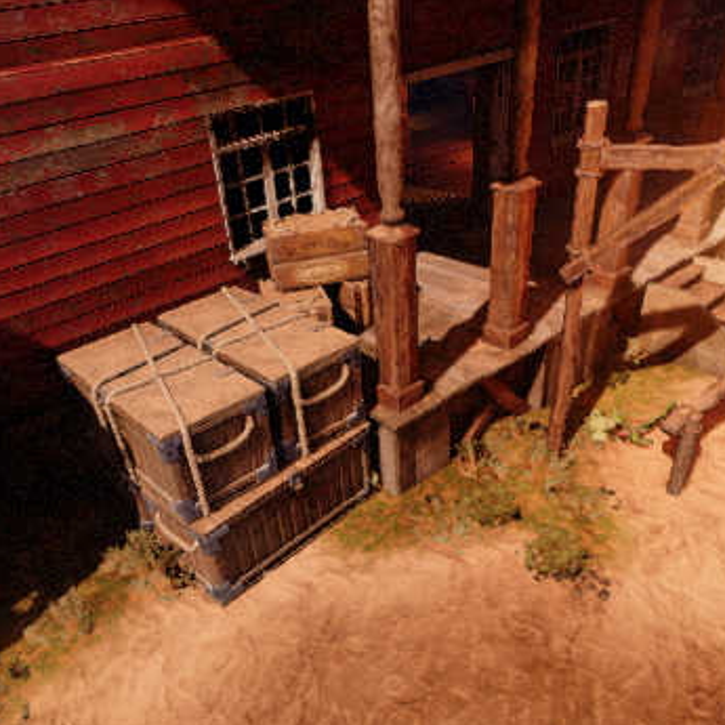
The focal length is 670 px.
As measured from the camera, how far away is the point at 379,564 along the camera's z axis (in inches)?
238

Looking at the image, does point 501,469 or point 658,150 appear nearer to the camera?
point 658,150

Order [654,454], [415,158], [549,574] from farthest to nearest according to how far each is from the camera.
[415,158], [654,454], [549,574]

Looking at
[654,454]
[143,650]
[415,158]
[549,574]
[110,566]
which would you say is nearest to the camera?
[143,650]

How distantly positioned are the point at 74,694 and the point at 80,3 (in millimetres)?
5862

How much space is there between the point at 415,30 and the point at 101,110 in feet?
13.7

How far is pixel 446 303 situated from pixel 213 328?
3.24m

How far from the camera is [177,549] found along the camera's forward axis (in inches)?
235

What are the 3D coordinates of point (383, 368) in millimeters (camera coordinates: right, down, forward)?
(187, 111, 6499)

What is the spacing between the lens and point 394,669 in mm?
5013

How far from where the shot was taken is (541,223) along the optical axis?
11.0 metres

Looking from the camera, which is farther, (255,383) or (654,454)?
(654,454)

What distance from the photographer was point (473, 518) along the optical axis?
641cm

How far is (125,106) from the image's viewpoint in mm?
6804

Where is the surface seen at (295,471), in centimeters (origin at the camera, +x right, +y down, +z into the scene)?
(-61, 101, 592)

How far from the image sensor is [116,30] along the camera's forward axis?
6613 millimetres

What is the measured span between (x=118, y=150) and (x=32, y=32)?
1117 mm

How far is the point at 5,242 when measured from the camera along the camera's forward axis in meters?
6.34

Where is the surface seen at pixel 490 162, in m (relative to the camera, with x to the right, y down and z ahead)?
(1.90, -2.87, 10.97)

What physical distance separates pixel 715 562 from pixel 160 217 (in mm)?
6312

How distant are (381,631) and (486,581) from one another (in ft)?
3.53

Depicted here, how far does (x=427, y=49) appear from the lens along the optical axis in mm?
9243

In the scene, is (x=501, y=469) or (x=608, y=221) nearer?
(x=501, y=469)
